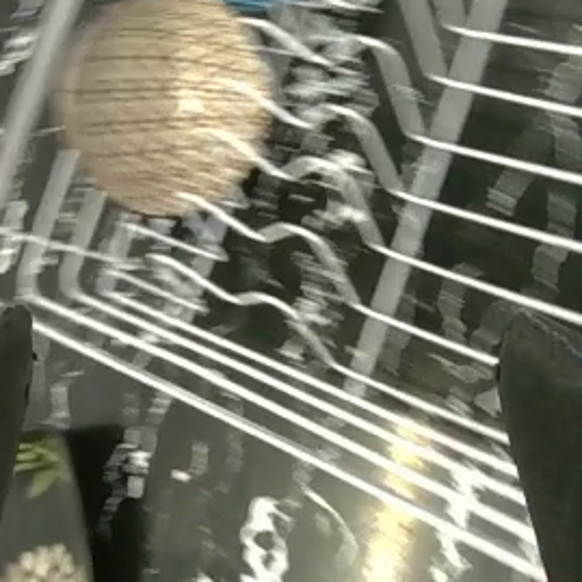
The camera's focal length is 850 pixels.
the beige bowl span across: 11.1 cm
